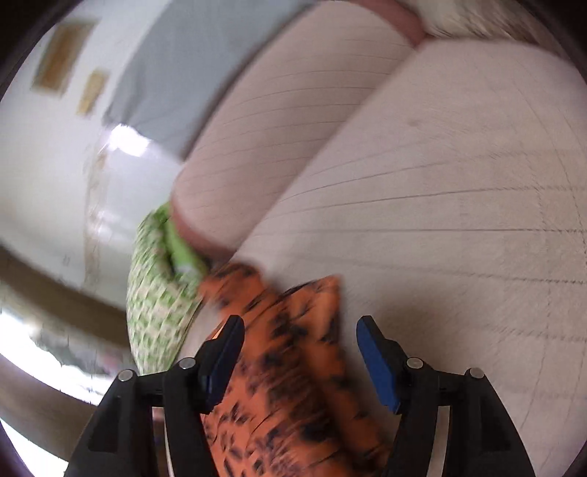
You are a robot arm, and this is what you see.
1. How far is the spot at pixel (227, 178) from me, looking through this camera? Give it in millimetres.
412
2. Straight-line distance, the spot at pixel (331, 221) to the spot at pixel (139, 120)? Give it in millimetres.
565
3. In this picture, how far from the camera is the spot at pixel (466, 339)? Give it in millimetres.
119
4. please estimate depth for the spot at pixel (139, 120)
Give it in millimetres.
394
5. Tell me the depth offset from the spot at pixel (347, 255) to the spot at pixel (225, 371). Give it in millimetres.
-159
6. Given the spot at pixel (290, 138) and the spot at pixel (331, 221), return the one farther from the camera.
spot at pixel (290, 138)
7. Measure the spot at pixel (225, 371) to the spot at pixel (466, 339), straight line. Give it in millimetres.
154
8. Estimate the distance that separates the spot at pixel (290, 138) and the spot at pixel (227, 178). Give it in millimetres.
147
